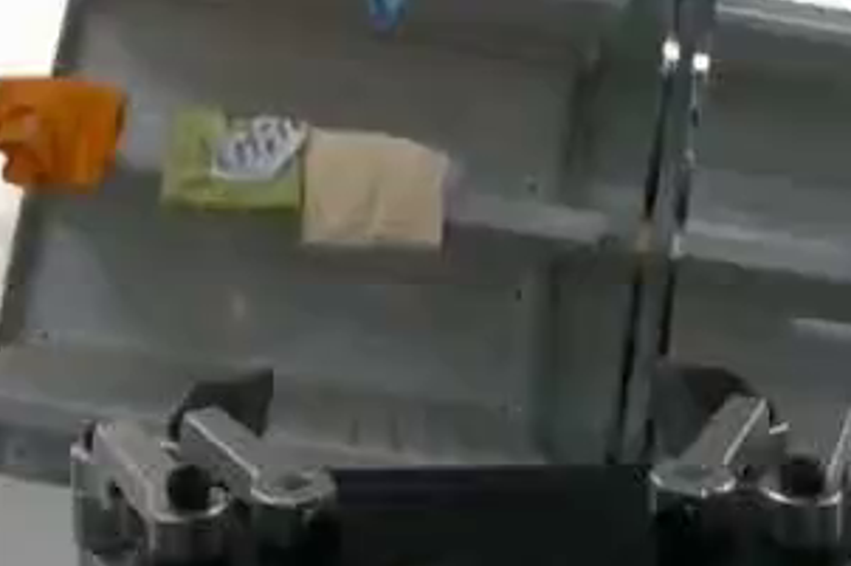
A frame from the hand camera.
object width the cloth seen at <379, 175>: 0.19m
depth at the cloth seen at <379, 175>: 1.26m
